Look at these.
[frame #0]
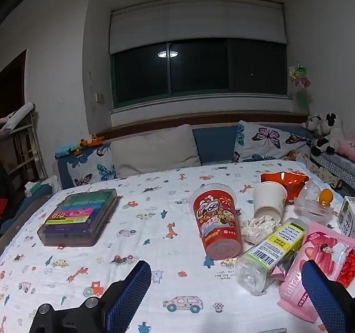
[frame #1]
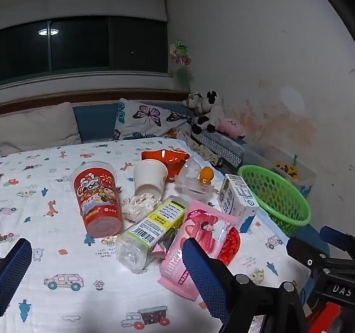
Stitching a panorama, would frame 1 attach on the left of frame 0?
no

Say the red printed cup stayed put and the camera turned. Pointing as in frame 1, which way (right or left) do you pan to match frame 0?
left

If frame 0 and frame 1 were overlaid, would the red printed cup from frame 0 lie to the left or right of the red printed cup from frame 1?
right

